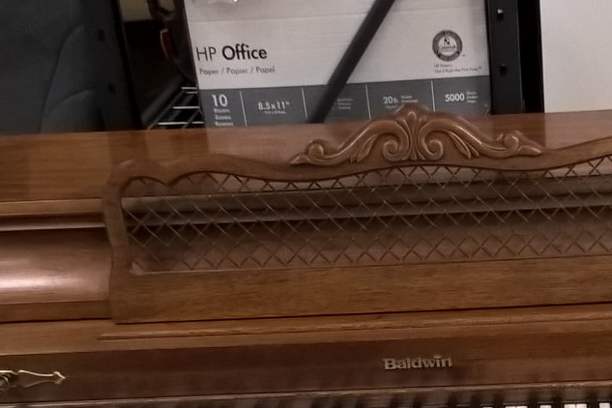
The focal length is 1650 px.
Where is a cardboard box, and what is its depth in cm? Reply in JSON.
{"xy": [317, 32], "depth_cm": 220.2}
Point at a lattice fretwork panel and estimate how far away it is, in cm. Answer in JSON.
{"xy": [422, 215], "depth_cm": 188.2}
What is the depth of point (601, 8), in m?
2.213
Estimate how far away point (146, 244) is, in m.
1.888
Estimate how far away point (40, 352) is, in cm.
184.8
